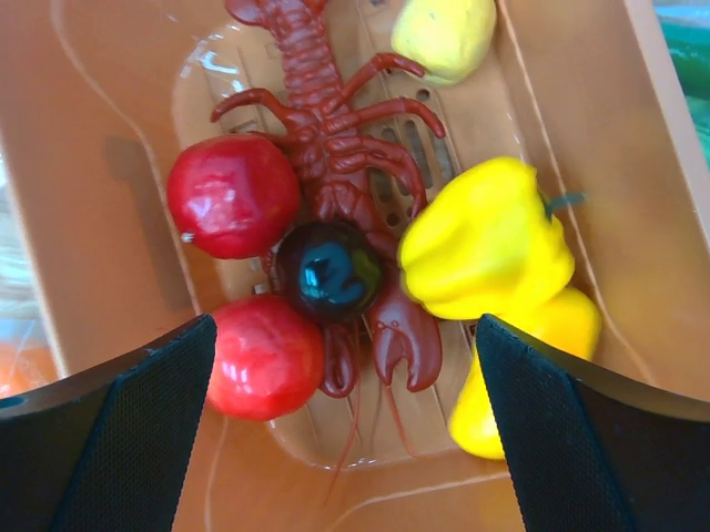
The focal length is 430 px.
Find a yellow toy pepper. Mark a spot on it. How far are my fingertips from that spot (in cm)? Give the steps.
Where the fingertips would meet: at (347, 323), depth ≈ 14.9 cm
Yellow toy pepper: at (484, 249), depth ≈ 22.7 cm
Ahead = object depth − fingertip depth = 22.7 − 14.9 = 7.8 cm
Right of the fingertips ≈ 7.2 cm
Down from the fingertips ≈ -2.8 cm
Distance = √(ahead² + right² + down²) = √(7.8² + 7.2² + (-2.8)²) = 11.0 cm
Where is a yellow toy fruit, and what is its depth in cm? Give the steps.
Location: (442, 33)
Edges: (392, 42), (489, 42)
Size in pixels = 489 − 392 = 97 px
Actual size ≈ 5.8 cm
Depth = focal length × actual size ÷ size in pixels = 430 × 5.8 ÷ 97 = 25.7 cm
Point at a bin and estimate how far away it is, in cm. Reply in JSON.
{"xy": [114, 83], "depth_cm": 27.4}
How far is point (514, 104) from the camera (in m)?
0.278
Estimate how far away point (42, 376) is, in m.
0.400
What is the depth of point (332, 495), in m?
0.290
